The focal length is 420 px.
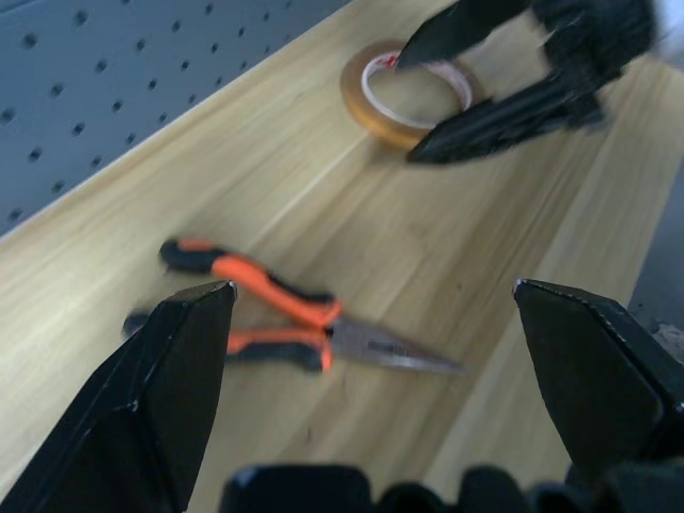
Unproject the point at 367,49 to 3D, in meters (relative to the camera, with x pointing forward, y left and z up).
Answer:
(0.312, -0.019, 0.156)

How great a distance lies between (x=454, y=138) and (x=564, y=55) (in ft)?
0.194

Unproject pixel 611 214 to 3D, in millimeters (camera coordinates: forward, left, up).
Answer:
(284, -184, 30)

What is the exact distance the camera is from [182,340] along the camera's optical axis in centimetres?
7.2

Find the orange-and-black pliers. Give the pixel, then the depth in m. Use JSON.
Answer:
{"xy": [311, 311], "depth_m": 0.201}

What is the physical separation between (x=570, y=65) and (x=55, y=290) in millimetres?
265

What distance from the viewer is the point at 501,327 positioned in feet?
0.762

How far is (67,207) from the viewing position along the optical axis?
22.8 centimetres

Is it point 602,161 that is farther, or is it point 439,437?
point 602,161

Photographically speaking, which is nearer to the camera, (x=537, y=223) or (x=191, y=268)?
(x=191, y=268)

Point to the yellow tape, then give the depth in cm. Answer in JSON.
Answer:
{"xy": [363, 108], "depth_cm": 28.4}

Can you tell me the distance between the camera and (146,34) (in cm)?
21.5

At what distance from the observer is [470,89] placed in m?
0.305

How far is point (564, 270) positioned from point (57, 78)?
291mm

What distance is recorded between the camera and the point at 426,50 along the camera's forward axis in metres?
0.239

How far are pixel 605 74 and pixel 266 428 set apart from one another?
22.1 centimetres

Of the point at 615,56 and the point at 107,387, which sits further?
the point at 615,56

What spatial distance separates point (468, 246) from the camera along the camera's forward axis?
0.254m

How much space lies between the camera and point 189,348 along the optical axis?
7.5 centimetres
